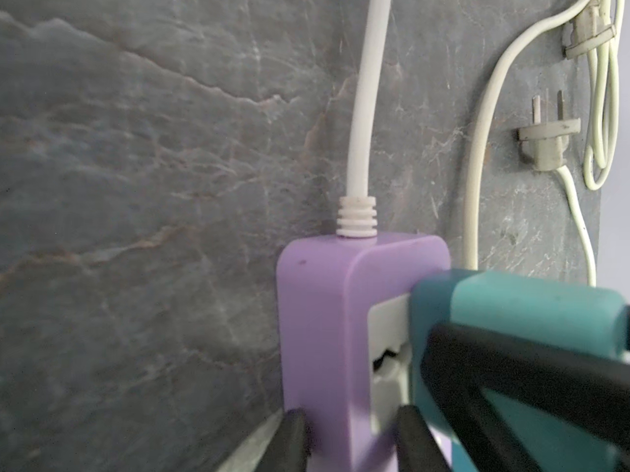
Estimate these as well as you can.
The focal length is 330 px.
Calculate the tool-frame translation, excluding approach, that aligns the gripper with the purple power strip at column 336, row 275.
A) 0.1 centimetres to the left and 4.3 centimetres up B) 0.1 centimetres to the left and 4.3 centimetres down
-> A) 0.1 centimetres to the left and 4.3 centimetres up
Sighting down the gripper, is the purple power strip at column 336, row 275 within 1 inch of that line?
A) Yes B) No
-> B) No
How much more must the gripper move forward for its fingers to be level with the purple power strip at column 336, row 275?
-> 0.9 centimetres
